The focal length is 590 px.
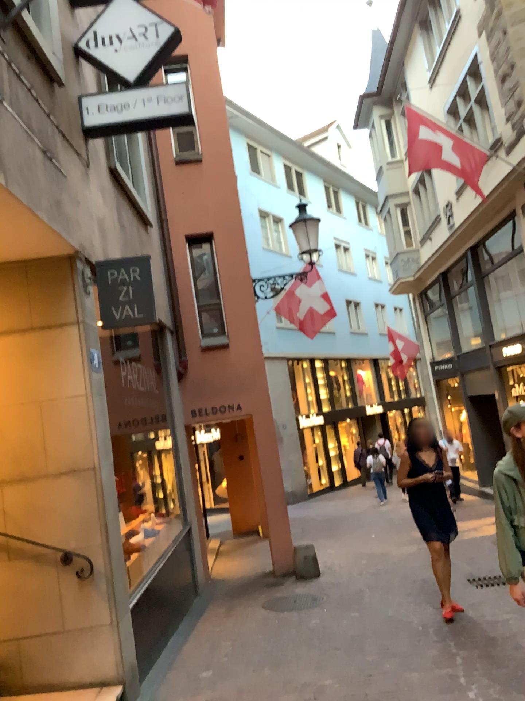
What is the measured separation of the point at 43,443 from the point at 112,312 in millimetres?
1021

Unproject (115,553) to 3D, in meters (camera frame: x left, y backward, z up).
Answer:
(0.97, -3.89, -1.39)

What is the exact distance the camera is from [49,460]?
3.95m

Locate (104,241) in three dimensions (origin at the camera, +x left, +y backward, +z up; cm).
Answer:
(119, -444, 77)

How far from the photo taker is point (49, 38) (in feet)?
13.0

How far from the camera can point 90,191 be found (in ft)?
14.6

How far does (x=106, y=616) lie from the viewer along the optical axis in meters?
3.82

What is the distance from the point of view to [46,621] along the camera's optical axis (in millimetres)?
3795

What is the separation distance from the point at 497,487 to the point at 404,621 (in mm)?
2274

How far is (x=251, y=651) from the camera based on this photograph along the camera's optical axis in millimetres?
4629

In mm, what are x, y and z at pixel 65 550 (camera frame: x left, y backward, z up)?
(1291, -3867, -1367)

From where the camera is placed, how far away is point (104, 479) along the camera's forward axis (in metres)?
3.95

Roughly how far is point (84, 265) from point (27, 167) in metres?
1.04

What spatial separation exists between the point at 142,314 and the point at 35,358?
782mm

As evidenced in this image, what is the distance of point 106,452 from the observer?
4.08m

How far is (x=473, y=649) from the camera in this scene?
408 cm
